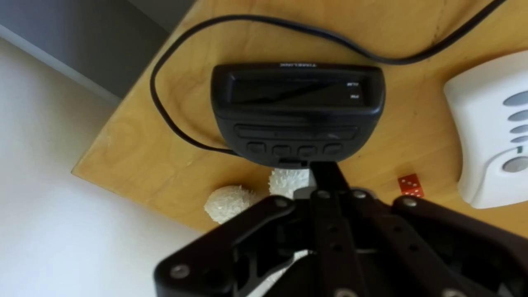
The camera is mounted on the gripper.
How long is the black alarm clock radio in reality (cm)? No need to be exact.
Answer:
9 cm.
How broad is the black alarm clock radio (cm)? No need to be exact.
Answer:
6 cm.
Depth to the black alarm clock radio, please. Answer in cm. No need to be exact.
Answer:
16 cm.
Is the white gadget nearer the camera than the red die, or is it the reverse?
Answer:
The white gadget.
